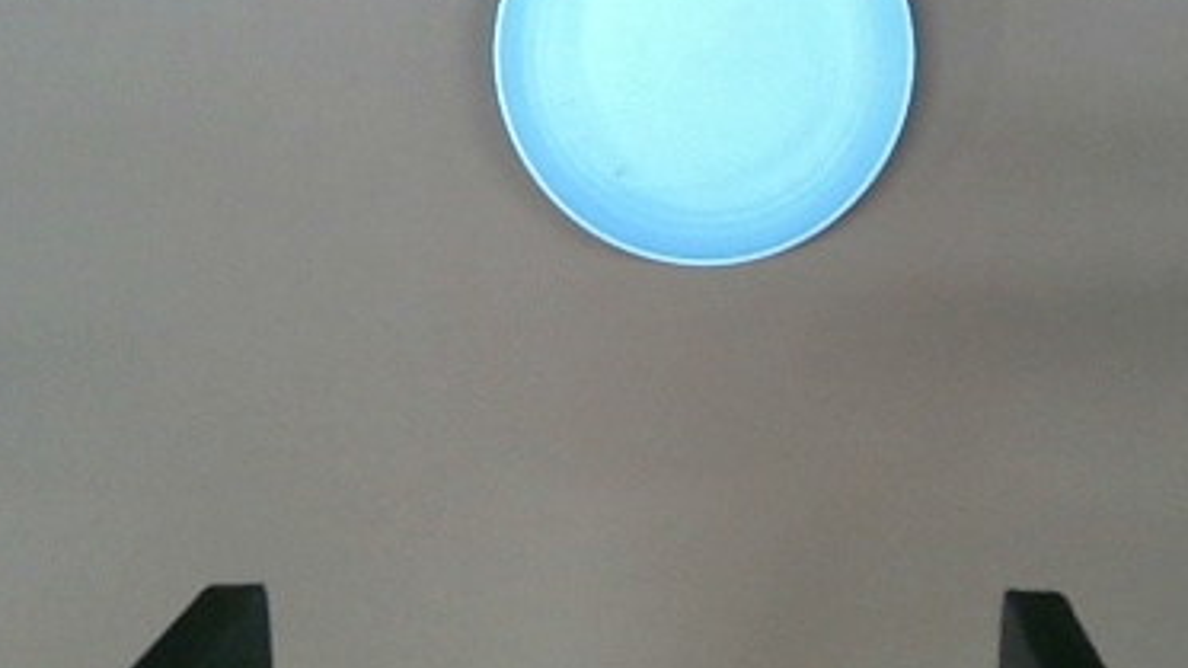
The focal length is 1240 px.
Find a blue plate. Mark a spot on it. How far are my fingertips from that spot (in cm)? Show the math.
Where the fingertips would meet: pixel (635, 664), depth ≈ 16.4 cm
Blue plate: pixel (707, 36), depth ≈ 60.6 cm
Forward = object depth - fingertip depth = 60.6 - 16.4 = 44.2 cm
Right of the fingertips ≈ 0.8 cm
Down from the fingertips ≈ -14.0 cm
Total distance = √(forward² + right² + down²) = √(44.2² + 0.8² + (-14.0)²) = 46.4 cm
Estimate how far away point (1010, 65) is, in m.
0.609
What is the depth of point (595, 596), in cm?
66.5
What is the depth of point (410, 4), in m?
0.612
